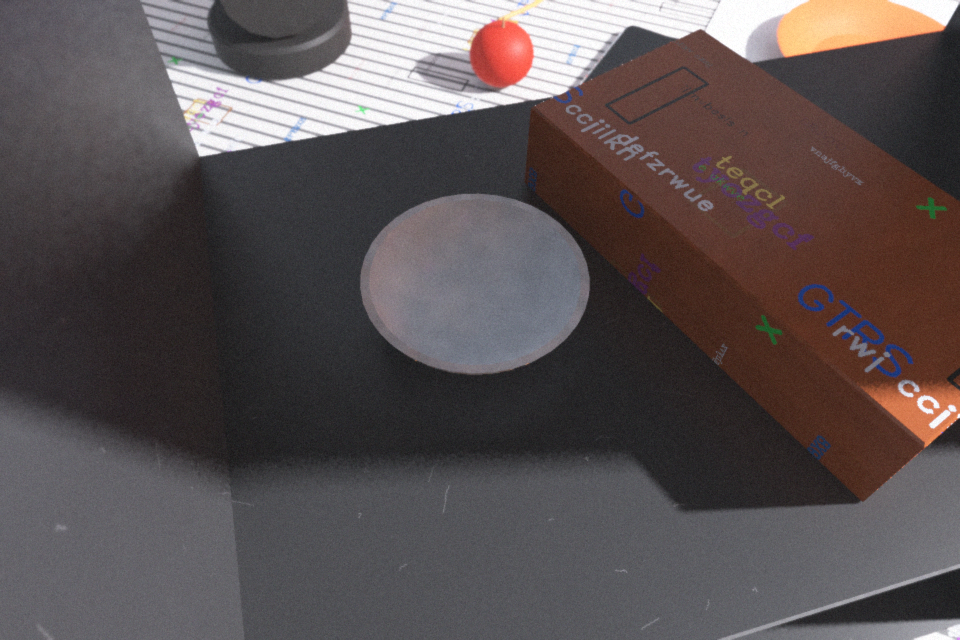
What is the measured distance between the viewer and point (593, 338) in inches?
10.32

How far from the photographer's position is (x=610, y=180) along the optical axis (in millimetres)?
256

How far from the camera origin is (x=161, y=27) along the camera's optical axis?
0.777 meters

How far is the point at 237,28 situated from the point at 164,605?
2.259ft

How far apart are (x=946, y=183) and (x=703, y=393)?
6.15 inches

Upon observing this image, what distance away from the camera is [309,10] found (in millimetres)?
691

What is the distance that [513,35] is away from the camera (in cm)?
68.6

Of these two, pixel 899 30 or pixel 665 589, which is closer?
pixel 665 589

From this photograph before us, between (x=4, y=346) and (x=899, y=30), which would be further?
(x=899, y=30)

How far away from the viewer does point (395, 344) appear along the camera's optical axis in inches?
9.23

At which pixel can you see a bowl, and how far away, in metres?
(474, 283), 0.270 metres

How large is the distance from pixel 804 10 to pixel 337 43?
479mm

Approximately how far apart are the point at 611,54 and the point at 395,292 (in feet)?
1.866

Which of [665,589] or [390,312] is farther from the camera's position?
[390,312]

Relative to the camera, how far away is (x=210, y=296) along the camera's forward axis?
266mm

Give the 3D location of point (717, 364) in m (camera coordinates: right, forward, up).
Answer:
(0.081, 0.256, -0.015)

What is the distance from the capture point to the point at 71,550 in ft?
0.354

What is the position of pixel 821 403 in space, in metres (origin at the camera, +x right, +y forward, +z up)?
(0.101, 0.222, -0.025)
